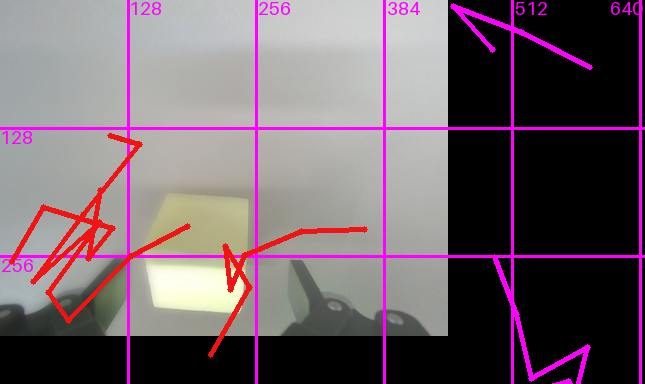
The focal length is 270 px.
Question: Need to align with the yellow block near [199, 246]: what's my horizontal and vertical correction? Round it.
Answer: Left: 1 cm and up: 2 cm.

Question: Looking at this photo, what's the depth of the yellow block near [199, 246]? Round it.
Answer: About 16 cm.

